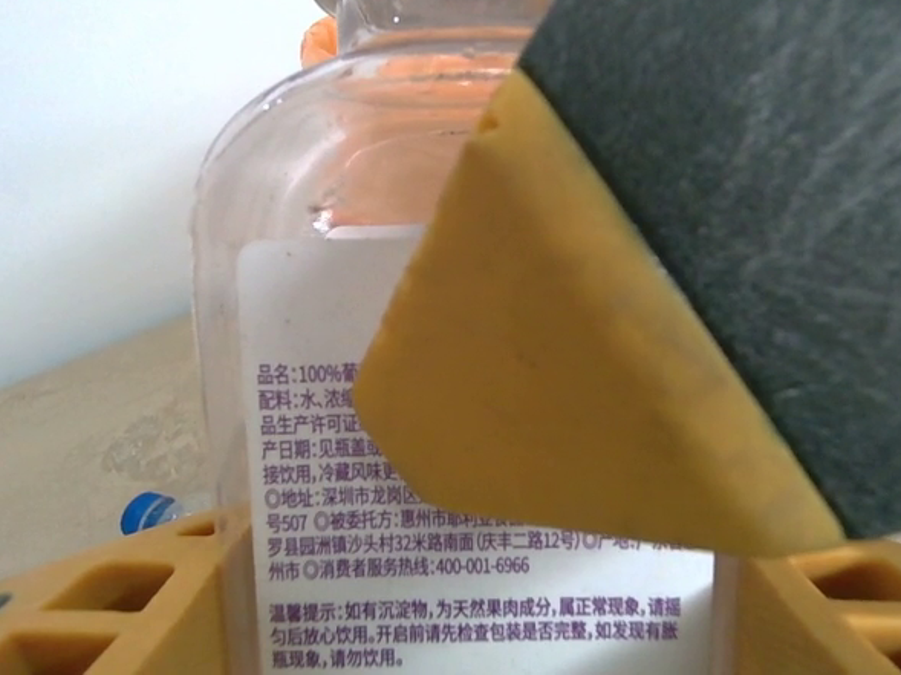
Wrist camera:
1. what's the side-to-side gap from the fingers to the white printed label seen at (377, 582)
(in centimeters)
1.1 cm to the left, approximately.
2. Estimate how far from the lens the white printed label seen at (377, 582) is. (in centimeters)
6.4 cm, roughly.
